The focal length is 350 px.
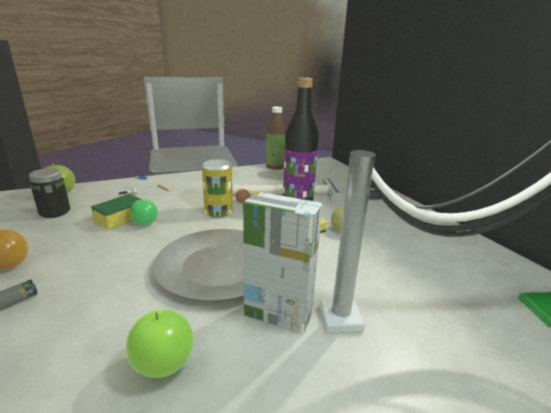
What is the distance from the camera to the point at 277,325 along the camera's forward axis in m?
0.50

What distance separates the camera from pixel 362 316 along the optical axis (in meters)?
0.52

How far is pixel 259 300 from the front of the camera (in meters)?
0.49

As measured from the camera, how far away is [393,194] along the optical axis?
0.43 metres

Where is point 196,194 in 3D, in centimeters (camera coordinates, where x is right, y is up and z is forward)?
(-20.7, 3.1, 92.1)

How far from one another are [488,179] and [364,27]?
1.912 feet

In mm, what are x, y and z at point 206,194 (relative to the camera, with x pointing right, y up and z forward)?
(-154, 28, 779)

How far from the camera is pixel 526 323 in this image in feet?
1.70

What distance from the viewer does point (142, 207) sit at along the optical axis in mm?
728

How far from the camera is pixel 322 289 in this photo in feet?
1.89

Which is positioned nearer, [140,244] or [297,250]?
[297,250]

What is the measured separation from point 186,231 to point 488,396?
0.57 metres

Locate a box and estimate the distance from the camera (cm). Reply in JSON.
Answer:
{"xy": [280, 259], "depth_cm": 45.1}

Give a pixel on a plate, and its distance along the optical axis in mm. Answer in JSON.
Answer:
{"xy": [203, 265], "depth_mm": 621}

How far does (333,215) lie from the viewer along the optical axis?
738 mm

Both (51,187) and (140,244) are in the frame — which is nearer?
(140,244)

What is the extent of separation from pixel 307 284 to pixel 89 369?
28.4 cm

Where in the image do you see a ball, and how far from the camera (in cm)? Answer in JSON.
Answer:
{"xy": [144, 212], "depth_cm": 72.7}

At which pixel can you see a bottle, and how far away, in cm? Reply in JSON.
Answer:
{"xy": [300, 147], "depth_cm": 76.7}

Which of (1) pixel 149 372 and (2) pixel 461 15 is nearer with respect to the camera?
(1) pixel 149 372

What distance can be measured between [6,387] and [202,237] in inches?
14.52
